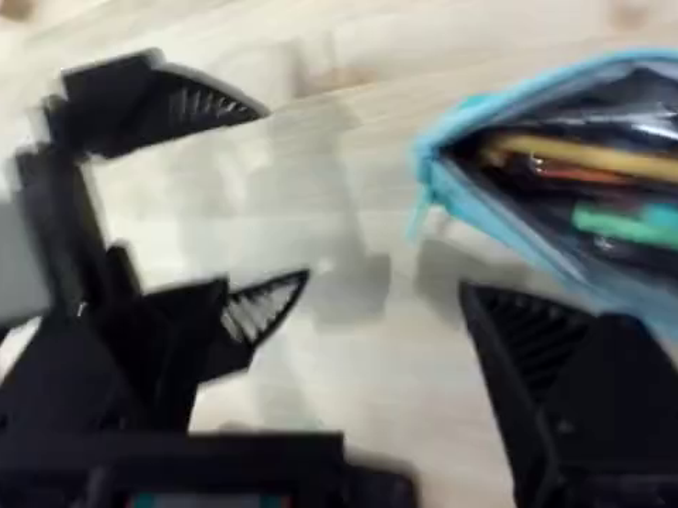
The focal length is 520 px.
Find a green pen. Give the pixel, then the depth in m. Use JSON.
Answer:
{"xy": [656, 232], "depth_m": 0.252}

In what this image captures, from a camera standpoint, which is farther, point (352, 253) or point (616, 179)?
point (352, 253)

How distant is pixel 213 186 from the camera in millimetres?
463

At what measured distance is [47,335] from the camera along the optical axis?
14.1cm

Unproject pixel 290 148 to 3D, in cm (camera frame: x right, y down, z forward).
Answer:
(-3.9, -8.5, 41.3)

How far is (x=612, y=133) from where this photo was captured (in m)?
0.254

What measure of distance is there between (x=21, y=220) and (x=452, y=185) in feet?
0.678

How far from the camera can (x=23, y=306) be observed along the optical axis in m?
0.231

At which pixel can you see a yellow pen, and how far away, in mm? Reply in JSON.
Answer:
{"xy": [602, 160], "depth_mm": 253}

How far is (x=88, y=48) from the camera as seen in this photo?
0.547 metres

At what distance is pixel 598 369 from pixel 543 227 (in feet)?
0.488

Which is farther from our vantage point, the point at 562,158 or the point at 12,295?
the point at 562,158

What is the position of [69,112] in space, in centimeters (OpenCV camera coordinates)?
(-13.6, -7.2, 25.9)

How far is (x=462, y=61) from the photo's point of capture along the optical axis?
0.332m

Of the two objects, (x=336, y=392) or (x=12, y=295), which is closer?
(x=12, y=295)

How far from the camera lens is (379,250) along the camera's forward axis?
1.242 ft

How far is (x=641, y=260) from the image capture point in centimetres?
26.0

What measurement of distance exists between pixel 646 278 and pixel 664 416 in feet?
0.539

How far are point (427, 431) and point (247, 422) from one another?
177 mm

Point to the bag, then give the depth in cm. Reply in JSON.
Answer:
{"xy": [615, 212], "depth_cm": 26.3}
